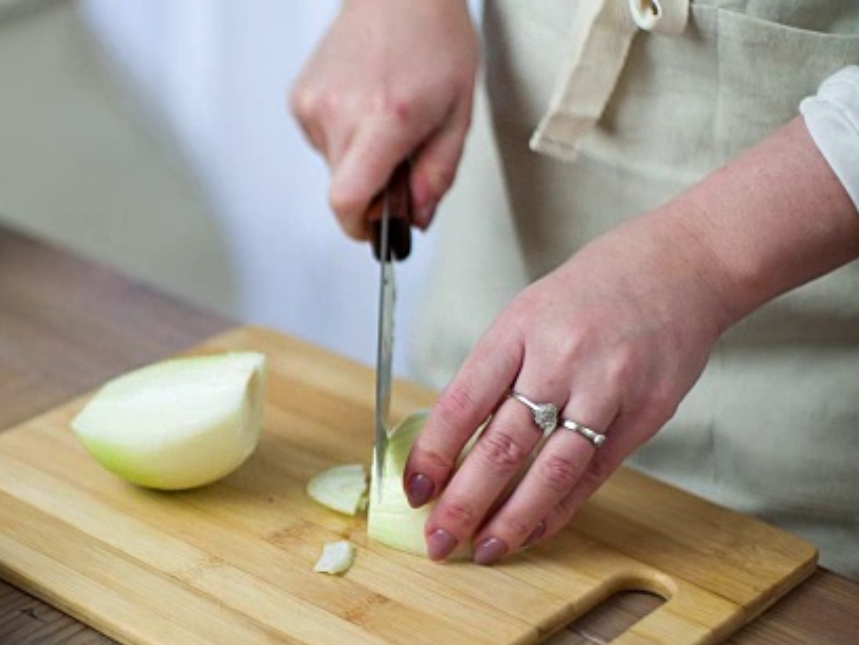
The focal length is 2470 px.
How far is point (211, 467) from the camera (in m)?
1.146
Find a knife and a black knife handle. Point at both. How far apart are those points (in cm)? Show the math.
Knife: at (387, 257), depth ≈ 116.6 cm
Black knife handle: at (395, 217), depth ≈ 122.0 cm
Difference across the image ≈ 2.4 cm
Depth difference = 122.0 - 116.6 = 5.4 cm
Straight-line distance = √(difference across the image² + depth difference²) = √(2.4² + 5.4²) = 5.9 cm
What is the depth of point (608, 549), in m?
1.126
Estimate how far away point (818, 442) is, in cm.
125.0
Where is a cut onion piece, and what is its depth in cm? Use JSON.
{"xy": [177, 421], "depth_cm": 114.7}
